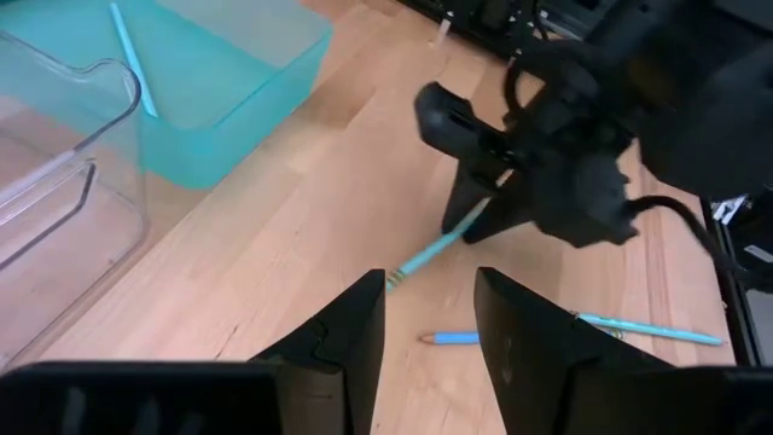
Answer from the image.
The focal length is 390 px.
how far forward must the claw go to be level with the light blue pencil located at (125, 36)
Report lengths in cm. 28.1 cm
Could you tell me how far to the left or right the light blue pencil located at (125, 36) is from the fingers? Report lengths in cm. left: 24.7 cm
